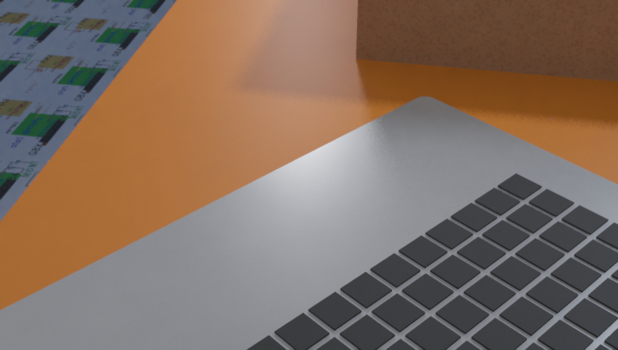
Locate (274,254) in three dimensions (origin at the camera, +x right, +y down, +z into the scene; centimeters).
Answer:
(-1.6, 3.7, 37.6)

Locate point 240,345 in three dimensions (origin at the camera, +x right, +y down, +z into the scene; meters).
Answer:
(-0.028, 0.069, 0.329)

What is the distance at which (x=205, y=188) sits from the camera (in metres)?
0.440

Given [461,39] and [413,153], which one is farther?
[461,39]

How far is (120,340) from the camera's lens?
0.332 metres

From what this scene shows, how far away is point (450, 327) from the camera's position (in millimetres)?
338

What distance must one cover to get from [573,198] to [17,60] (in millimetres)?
2250

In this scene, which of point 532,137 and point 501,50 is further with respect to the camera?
point 501,50

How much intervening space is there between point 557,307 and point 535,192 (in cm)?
8.5

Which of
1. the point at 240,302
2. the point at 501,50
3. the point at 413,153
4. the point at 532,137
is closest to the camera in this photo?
the point at 240,302

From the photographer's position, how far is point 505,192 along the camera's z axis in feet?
1.363

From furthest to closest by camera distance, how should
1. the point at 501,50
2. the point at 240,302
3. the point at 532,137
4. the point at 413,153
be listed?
the point at 501,50
the point at 532,137
the point at 413,153
the point at 240,302

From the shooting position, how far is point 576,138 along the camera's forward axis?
1.575 ft

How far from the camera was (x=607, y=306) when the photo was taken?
347 millimetres

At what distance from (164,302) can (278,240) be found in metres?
0.063

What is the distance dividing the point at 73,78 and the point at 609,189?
208.2cm

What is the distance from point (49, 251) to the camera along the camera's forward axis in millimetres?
396

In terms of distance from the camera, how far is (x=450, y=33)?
542 millimetres

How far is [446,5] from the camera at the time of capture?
53.2 cm

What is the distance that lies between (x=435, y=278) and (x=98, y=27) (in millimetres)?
2402

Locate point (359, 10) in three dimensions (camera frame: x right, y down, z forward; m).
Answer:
(0.034, -0.110, 0.545)

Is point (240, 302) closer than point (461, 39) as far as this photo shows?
Yes

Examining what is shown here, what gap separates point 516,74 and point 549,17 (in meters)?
0.044
